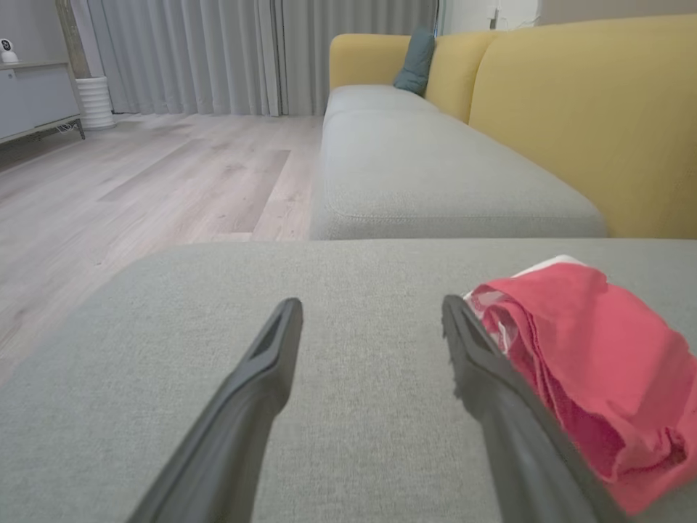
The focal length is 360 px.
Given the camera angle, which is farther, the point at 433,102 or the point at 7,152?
the point at 7,152

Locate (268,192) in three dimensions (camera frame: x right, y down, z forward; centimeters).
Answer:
(-36.4, -31.9, 167.4)

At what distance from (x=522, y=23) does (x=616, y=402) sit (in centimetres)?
205.6

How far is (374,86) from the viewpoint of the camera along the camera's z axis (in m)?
2.402

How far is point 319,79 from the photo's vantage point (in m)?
3.430

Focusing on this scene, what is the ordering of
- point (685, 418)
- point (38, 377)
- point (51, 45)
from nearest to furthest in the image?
point (685, 418) < point (38, 377) < point (51, 45)

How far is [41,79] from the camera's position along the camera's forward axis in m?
2.172

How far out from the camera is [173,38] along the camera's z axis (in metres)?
3.240

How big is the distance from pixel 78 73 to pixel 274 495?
3.544 metres

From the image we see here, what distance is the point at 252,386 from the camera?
0.244ft

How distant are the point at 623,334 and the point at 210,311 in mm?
324

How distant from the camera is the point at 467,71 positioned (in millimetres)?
1532

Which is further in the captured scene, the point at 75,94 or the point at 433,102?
the point at 75,94

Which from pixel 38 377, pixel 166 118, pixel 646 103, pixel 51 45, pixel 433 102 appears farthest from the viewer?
pixel 166 118

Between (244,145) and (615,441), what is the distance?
2570 millimetres

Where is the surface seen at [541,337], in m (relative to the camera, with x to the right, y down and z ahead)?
(0.105, 0.041, 0.184)

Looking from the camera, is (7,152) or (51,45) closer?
(7,152)

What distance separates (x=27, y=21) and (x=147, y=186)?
1922 millimetres

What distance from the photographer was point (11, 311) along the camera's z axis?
36.10 inches

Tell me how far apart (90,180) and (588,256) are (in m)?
2.116

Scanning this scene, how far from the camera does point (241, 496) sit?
0.196ft

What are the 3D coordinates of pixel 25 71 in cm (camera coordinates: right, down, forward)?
(-182.3, -107.5, 205.0)

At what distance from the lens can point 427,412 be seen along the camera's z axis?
22.4 centimetres
